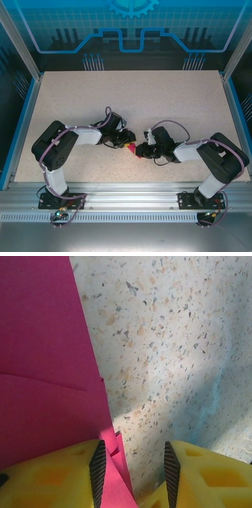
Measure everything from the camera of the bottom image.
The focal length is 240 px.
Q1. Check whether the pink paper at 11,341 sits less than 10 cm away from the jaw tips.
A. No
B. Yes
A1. B

